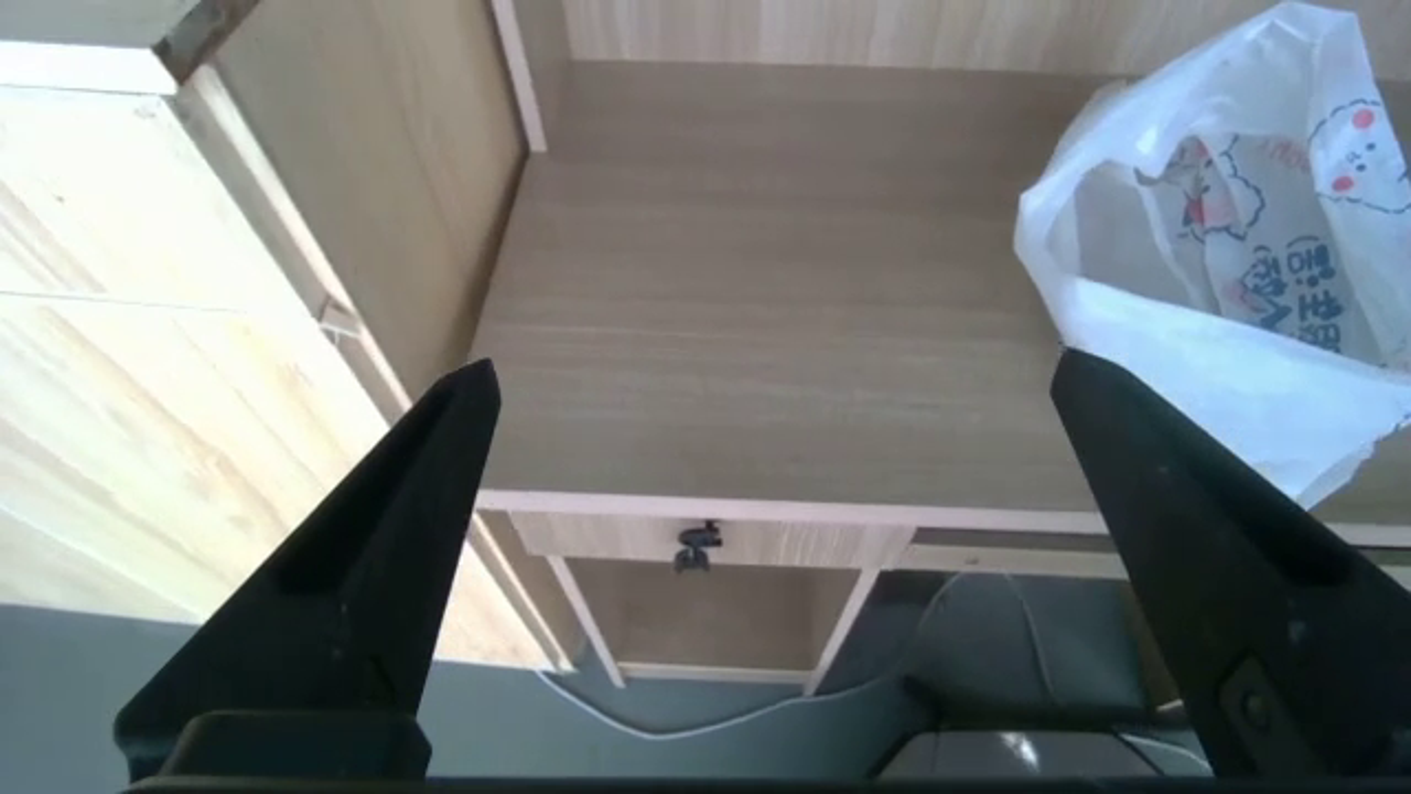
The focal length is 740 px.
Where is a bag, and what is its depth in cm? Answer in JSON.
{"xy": [1213, 234], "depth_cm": 55.1}
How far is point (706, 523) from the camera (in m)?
0.487
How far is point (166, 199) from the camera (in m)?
0.325
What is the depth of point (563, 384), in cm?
49.4
